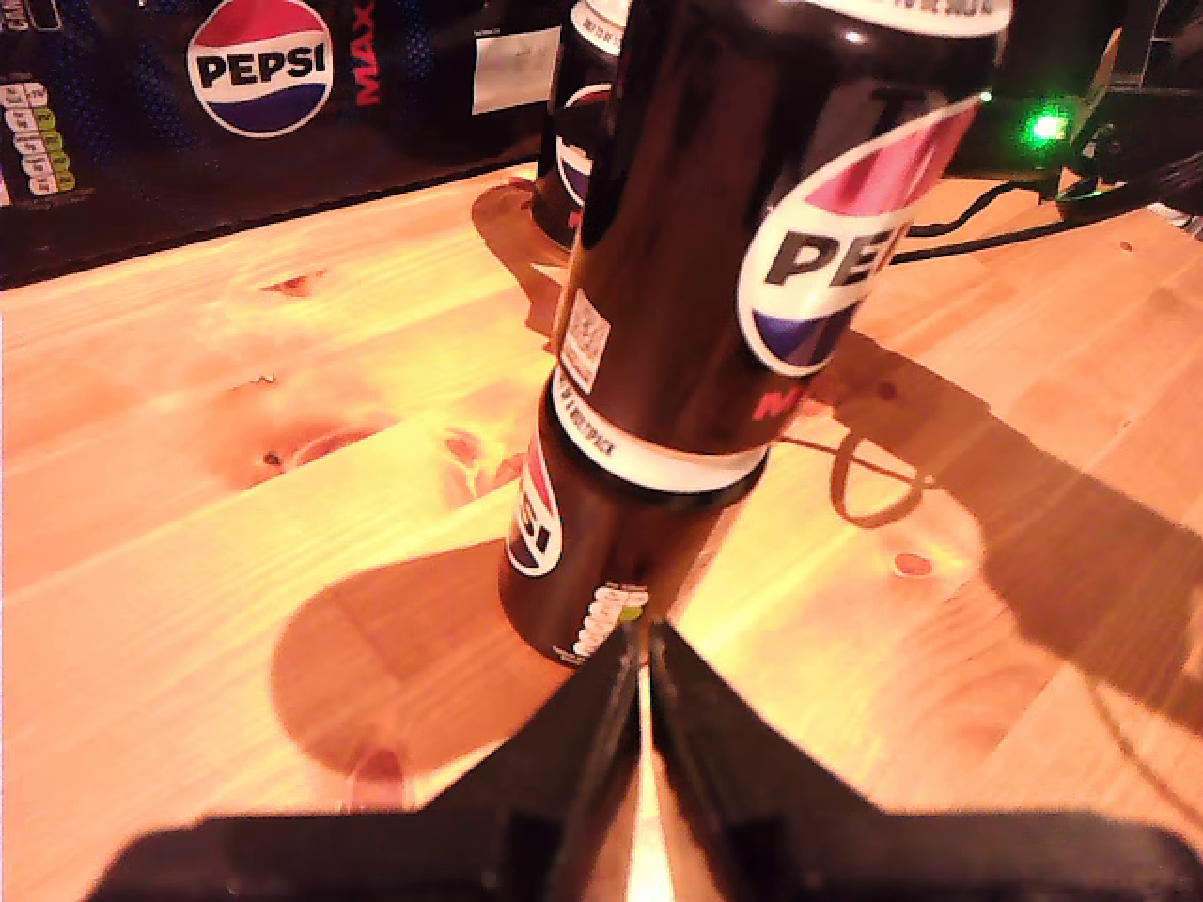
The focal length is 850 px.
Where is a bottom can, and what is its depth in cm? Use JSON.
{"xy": [604, 545], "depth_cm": 22.7}
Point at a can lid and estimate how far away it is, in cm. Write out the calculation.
Location: (645, 465)
Opposite edges: (555, 410), (739, 480)
Size in the image = √((739 − 555)² + (480 − 410)²) = 197 px
Actual size ≈ 5.0 cm
Distance = focal length × actual size ÷ size in the image = 850 × 5.0 ÷ 197 = 21.6 cm
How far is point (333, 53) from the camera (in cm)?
35.7
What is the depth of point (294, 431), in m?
0.32
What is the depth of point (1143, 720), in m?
0.33
